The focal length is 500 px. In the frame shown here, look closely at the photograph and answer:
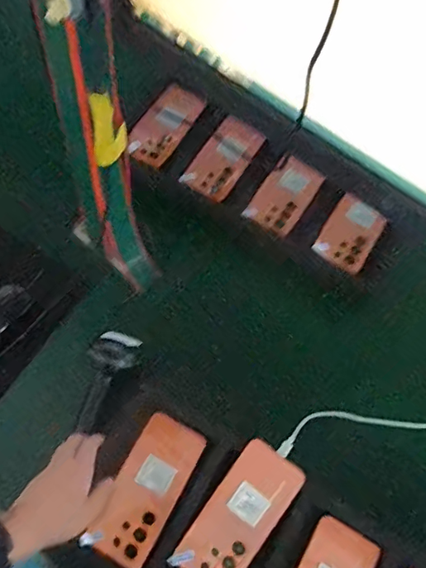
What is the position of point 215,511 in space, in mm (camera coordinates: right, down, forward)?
(3, 270, 586)

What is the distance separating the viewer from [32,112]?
2.403 feet

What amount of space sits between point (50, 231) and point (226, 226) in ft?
0.850

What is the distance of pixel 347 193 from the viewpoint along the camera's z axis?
31.40 inches

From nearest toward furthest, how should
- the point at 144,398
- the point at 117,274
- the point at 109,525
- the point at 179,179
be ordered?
the point at 109,525
the point at 144,398
the point at 117,274
the point at 179,179

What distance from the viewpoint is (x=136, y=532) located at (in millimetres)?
574

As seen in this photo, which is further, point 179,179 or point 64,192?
point 179,179

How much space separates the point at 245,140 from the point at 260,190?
9.3 centimetres

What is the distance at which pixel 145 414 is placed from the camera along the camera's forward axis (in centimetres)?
62.5

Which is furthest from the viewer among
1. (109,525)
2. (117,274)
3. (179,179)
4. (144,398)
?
(179,179)

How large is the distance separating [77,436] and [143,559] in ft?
0.526

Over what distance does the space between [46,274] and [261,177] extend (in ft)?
1.188

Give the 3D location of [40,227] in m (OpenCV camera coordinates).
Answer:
(-0.246, -0.080, 0.702)

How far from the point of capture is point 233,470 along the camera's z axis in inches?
23.59

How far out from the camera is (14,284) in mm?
696

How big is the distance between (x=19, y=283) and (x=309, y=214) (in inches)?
17.52

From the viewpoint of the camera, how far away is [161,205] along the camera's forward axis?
2.513 feet

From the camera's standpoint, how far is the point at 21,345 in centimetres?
68.5

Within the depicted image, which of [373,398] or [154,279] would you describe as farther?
[154,279]

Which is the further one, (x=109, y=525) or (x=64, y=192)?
(x=64, y=192)

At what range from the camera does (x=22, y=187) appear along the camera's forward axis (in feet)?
2.366

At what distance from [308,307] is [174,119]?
39.2 cm

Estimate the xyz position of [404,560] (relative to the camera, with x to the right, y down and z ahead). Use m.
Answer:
(0.227, 0.329, 0.598)
